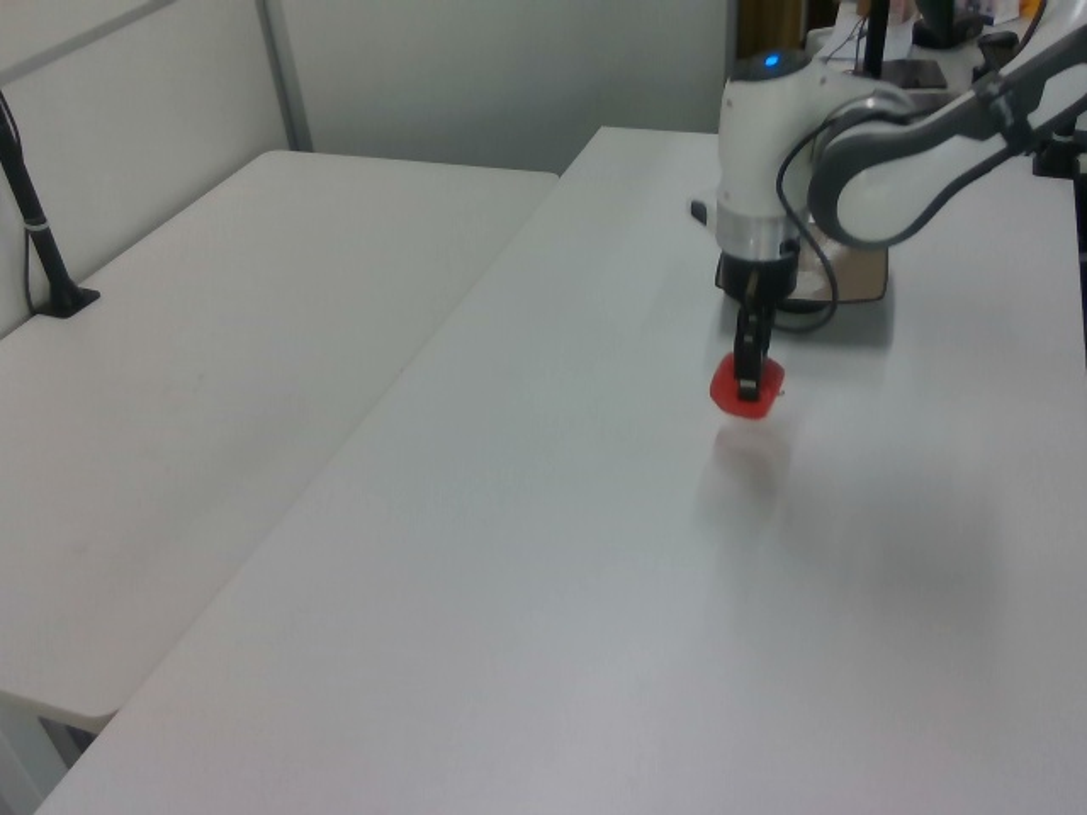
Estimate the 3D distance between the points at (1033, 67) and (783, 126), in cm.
19.9
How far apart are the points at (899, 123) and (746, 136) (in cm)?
12.7
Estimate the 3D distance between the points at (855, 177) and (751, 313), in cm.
22.1
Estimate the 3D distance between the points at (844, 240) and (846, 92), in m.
0.13
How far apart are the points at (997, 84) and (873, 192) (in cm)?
11.7
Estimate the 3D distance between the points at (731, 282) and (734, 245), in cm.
5.0
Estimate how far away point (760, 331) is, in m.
1.03
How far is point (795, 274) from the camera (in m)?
1.02
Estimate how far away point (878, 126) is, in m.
0.85
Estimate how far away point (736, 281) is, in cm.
101.1
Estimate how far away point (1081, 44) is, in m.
0.76
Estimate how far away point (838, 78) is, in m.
0.89
